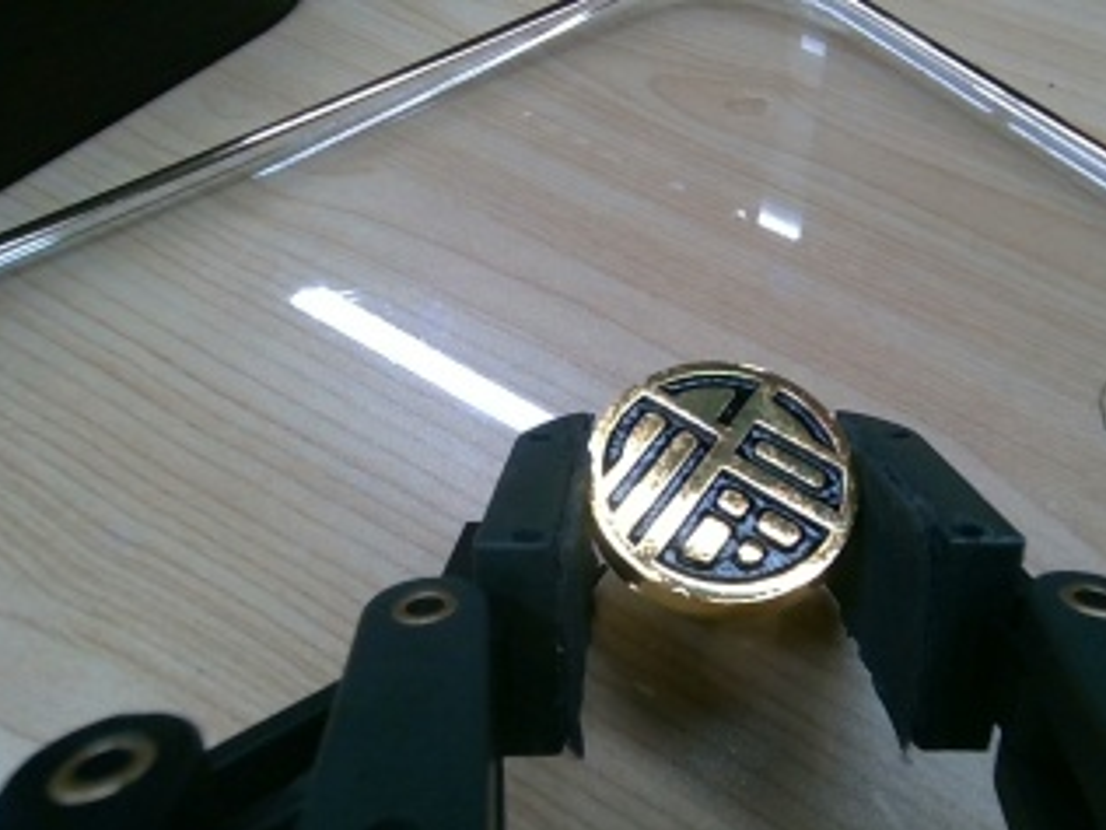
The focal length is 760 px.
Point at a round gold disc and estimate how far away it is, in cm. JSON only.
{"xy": [722, 478], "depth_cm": 8.9}
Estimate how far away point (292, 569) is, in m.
0.11
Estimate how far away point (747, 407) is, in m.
0.09
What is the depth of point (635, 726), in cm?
10.3
